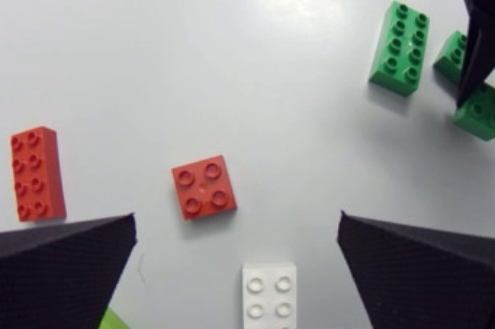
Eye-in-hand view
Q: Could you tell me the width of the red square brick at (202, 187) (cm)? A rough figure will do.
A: ~3 cm
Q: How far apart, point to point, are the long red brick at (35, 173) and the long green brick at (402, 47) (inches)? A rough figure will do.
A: ~10 in
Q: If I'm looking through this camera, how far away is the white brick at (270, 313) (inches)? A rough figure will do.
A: ~7 in
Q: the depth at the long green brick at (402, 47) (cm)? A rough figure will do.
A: ~20 cm
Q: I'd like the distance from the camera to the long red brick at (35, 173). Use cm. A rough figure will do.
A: ~19 cm
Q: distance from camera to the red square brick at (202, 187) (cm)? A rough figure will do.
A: ~19 cm
